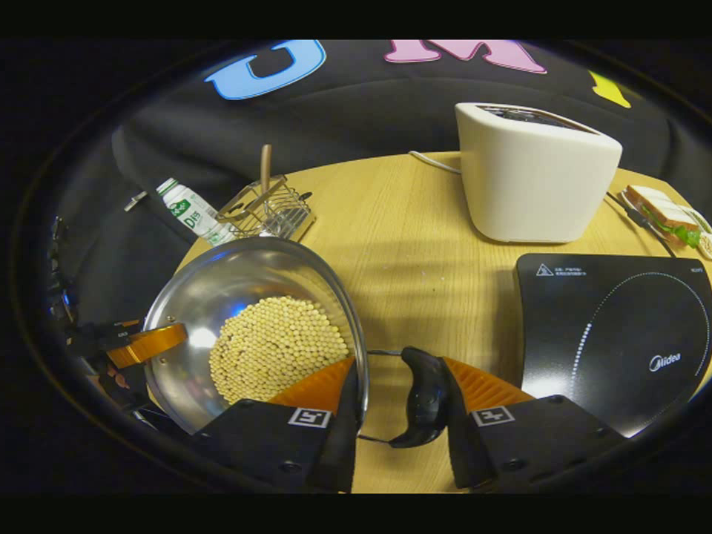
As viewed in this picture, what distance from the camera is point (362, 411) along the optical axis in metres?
0.09

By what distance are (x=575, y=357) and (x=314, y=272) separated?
20.4 centimetres

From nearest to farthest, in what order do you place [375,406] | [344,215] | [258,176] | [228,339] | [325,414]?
[325,414]
[375,406]
[228,339]
[344,215]
[258,176]

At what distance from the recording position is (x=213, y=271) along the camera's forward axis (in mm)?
206

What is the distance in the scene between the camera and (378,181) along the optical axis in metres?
0.36

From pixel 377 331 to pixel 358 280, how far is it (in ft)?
0.23

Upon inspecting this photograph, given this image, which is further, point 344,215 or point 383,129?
point 383,129

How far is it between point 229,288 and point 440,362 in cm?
22.3

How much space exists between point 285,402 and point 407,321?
0.14m

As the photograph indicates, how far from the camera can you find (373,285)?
230 millimetres

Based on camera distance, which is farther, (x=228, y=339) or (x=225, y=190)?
(x=225, y=190)

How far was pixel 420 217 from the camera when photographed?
0.27 metres

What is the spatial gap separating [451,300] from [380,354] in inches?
3.36

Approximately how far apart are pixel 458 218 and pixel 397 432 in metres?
0.27

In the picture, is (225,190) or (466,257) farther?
(225,190)

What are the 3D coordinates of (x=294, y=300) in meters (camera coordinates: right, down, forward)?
(-0.061, 0.035, 0.212)

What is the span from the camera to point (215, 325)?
21.5cm

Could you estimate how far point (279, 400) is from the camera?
0.08 metres

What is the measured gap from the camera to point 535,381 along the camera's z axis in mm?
84

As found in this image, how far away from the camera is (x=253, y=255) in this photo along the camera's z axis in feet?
0.66

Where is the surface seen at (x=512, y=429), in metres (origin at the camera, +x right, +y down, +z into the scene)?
(0.046, 0.058, 0.036)

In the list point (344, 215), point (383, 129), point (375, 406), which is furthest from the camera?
point (383, 129)

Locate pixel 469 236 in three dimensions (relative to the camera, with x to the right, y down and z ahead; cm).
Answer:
(12.4, -4.0, 22.6)
